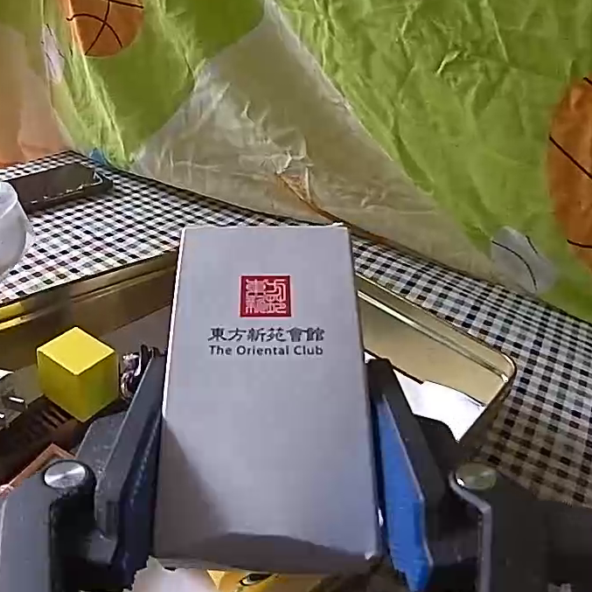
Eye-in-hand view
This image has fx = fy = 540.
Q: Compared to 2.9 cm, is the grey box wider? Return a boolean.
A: True
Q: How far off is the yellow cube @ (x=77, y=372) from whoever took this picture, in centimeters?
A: Approximately 21.2 cm
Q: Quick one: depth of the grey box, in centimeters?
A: Approximately 9.1 cm
